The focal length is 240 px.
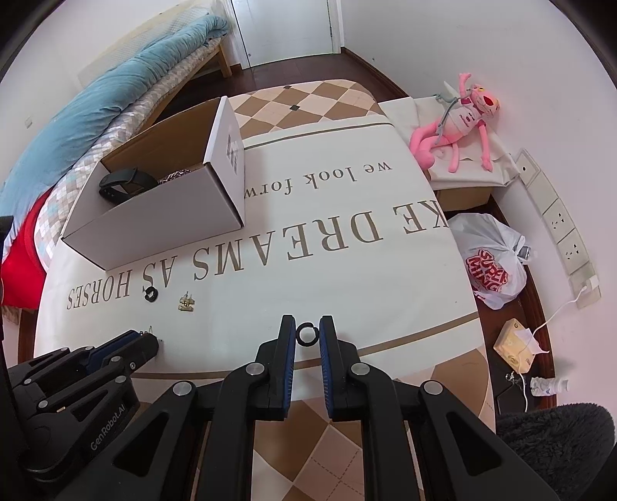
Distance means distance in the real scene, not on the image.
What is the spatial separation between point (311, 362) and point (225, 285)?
0.275 feet

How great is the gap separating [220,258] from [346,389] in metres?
0.14

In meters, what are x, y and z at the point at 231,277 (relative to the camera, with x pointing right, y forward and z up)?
(-0.056, 0.172, -0.011)

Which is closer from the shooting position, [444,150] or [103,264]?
[103,264]

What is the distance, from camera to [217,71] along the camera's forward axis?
1.57 m

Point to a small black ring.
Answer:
[307, 335]

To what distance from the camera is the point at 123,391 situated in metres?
0.08

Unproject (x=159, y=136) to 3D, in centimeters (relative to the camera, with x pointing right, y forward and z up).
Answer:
(-16.0, 19.5, 13.7)

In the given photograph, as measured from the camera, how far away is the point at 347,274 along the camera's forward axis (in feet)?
0.53

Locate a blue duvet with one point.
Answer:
(116,104)

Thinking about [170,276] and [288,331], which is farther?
[170,276]

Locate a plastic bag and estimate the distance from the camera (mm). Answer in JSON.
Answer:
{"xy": [490, 266], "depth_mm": 410}

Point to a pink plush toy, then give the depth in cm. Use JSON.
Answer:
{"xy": [459, 116], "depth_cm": 49.4}

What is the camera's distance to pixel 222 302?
16.4 centimetres

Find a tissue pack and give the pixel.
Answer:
(517, 343)

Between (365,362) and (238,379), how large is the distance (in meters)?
0.09

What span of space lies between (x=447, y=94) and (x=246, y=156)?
0.80m

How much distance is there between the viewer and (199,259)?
0.601 ft

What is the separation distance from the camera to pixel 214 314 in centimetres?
16.0

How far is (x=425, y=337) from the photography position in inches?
5.35

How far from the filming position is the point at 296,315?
0.15m

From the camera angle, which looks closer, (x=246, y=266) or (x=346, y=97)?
(x=246, y=266)
